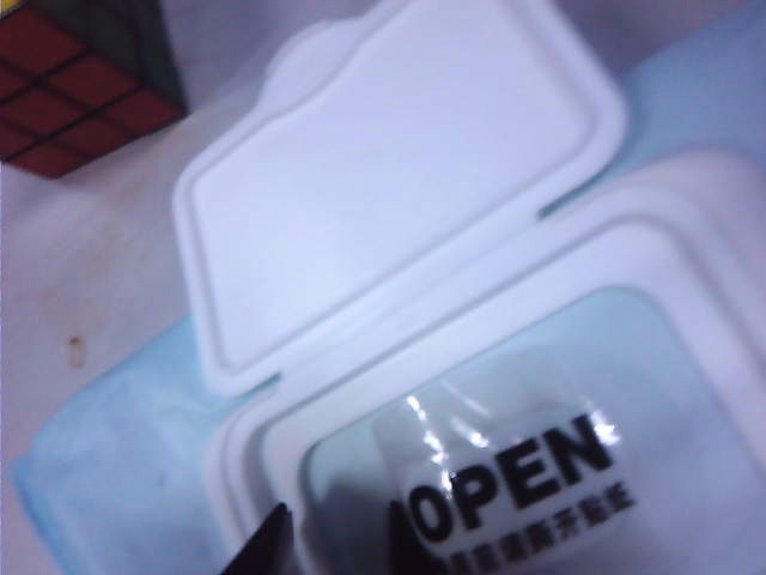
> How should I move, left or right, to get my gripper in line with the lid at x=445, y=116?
right
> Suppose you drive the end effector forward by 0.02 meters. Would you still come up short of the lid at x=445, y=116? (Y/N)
Y
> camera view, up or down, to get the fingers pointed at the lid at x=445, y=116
up
